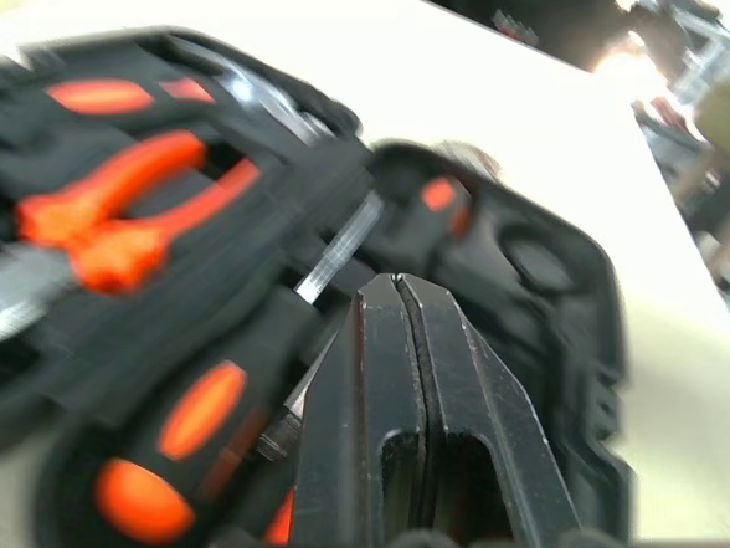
How far does the camera sit from pixel (250, 178)? [cm]
21.2

Estimate the distance from the camera to pixel (140, 67). [cm]
23.3

Length of the straight line joining pixel (45, 190) and pixel (250, 178)? [cm]
7.8

Find the depth of pixel (288, 392). [cm]
15.9

How long would a straight line from pixel (140, 67) to pixel (31, 235) be? [cm]
12.1

how far pixel (575, 313) from pixel (288, 392)
[cm]
14.0

